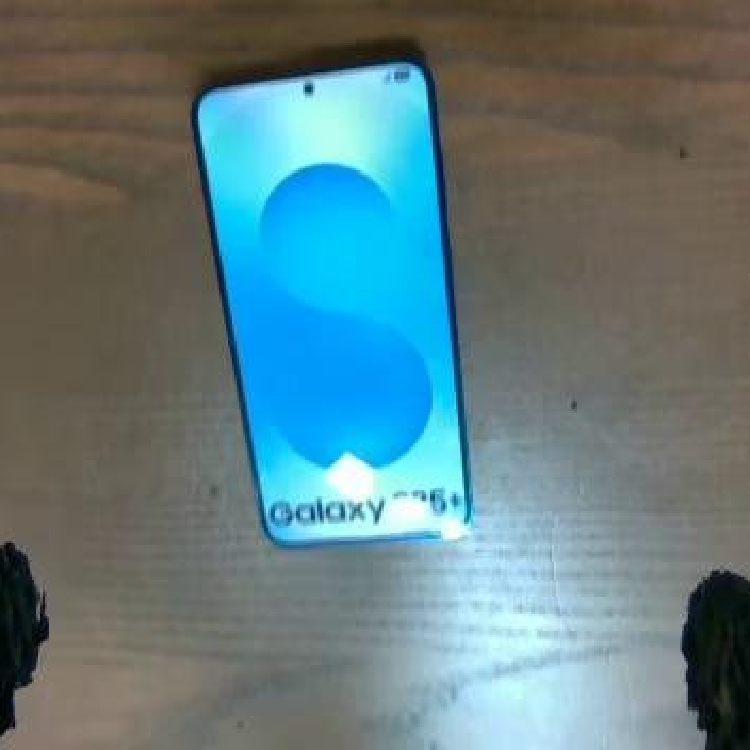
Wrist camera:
Input: How far should the jaws open to grab the phone located at x=316, y=141? Reply in plain English.
Output: The true width of the phone located at x=316, y=141 is 0.073 m.
Input: Figure out the length of the phone located at x=316, y=141. Reply in plain English.
Output: The estimate for the length of the phone located at x=316, y=141 is 0.154 m.
